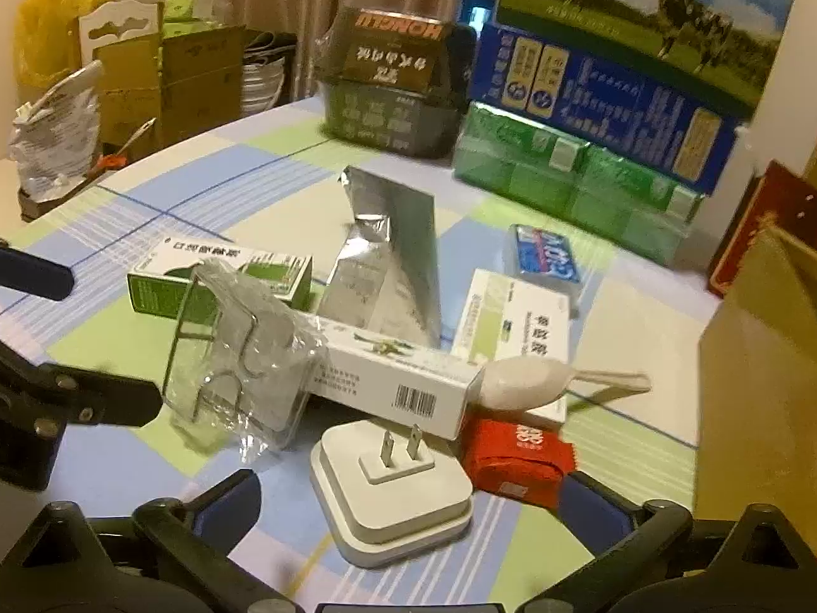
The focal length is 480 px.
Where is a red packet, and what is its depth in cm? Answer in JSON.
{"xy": [515, 454], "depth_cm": 22.4}
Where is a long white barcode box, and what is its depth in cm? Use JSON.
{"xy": [399, 378], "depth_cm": 20.5}
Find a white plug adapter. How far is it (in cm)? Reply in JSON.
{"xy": [392, 486], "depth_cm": 19.3}
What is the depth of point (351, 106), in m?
0.500
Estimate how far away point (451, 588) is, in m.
0.191
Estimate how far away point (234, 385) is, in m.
0.209
